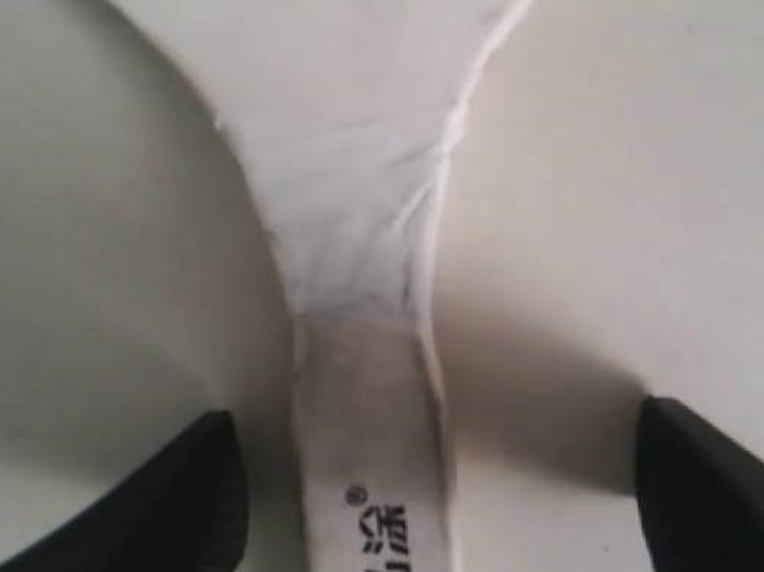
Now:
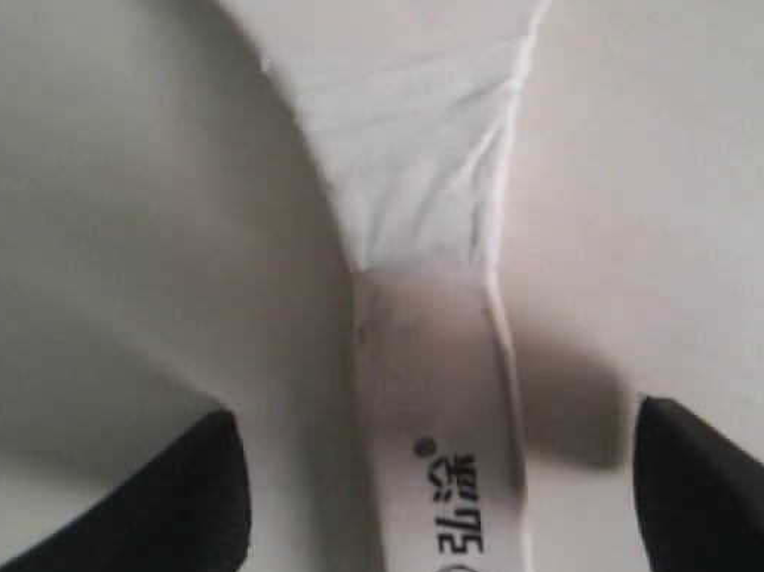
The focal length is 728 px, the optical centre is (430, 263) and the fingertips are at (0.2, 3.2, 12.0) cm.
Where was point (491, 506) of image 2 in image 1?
[422, 561]
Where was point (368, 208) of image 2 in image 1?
[306, 256]
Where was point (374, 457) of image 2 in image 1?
[307, 501]
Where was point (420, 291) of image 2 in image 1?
[355, 337]
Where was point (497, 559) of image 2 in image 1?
out of view
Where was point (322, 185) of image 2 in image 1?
[265, 233]
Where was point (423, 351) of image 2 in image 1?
[356, 396]
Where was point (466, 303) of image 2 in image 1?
[398, 350]
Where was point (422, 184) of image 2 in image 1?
[356, 236]
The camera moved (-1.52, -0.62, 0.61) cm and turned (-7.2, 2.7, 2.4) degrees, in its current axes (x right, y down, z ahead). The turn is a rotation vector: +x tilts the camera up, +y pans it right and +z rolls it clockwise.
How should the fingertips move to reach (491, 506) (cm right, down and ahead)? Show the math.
Same point in image 1: (422, 561)
Lens distortion: small
Without the rotation = (422, 561) rotated by (7.2, -2.7, -2.4) degrees = (399, 460)
Disparity in x = 399 - 491 = -92 px
Pixels from centre = 399 - 430 = -31 px
Depth = (focal length × move right - pixels from centre × move ahead) / disparity = (728 × (-1.52) - (-31) × 0.61) / (-92) = (-1106.56 - (-18.91)) / (-92) = -1087.65 / (-92) = 11.8 cm
Right of the camera = (x - centre x) × depth / focal length = (491 - 430) × 11.8 / 728 = 1.0 cm
Down from the camera = (y - centre y) × depth / focal length = (506 - 263) × 11.8 / 728 = 3.9 cm
From the fingertips = (right, down, depth) - fingertips = (1.0, 3.9, 11.8) - (0.2, 3.2, 12.0) = (0.8, 0.7, -0.2) cm
Between the fingers? yes
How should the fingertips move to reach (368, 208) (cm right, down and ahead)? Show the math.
Same point in image 1: (306, 256)
Lens distortion: small
Without the rotation = (306, 256) rotated by (7.2, -2.7, -2.4) degrees = (267, 169)
Disparity in x = 267 - 368 = -101 px
Pixels from centre = 267 - 430 = -163 px
Depth = (focal length × move right - pixels from centre × move ahead) / disparity = (728 × (-1.52) - (-163) × 0.61) / (-101) = (-1106.56 - (-99.43)) / (-101) = -1007.13 / (-101) = 10.0 cm
Right of the camera = (x - centre x) × depth / focal length = (368 - 430) × 10.0 / 728 = -0.9 cm
Down from the camera = (y - centre y) × depth / focal length = (208 - 263) × 10.0 / 728 = -0.8 cm
From the fingertips = (right, down, depth) - fingertips = (-0.9, -0.8, 10.0) - (0.2, 3.2, 12.0) = (-1.1, -4.0, -2.0) cm
Between the fingers? no
